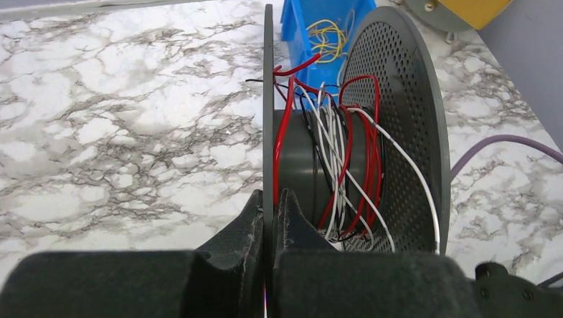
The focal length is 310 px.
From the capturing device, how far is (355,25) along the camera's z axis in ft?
1.961

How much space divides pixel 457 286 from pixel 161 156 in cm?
49.9

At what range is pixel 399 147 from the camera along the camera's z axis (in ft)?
0.459

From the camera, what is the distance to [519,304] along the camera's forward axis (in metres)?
0.212

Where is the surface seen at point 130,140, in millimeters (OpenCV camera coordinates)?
(-235, -30, 490)

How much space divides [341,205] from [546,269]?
1.871ft

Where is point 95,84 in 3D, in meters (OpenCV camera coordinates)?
(-0.308, -0.123, 0.519)

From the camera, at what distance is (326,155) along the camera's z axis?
0.534 ft

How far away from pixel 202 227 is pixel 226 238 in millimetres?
387

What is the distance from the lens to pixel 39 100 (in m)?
0.493

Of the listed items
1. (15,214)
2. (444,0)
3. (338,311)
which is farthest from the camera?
(444,0)

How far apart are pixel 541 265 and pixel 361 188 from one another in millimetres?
566

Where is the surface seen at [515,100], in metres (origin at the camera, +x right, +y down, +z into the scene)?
(0.512, -0.128, 0.657)

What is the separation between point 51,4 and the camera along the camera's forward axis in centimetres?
56.9

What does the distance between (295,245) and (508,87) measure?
0.797m

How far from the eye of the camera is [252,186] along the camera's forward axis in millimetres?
490

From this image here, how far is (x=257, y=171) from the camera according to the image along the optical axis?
501mm

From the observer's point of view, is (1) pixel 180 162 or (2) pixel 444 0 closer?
(1) pixel 180 162

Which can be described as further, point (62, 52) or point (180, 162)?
point (62, 52)

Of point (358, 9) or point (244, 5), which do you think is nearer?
point (358, 9)

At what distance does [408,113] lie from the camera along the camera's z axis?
0.449 feet

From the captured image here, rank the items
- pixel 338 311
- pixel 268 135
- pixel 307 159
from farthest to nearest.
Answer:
pixel 307 159 > pixel 268 135 > pixel 338 311

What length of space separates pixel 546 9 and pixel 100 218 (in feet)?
3.010
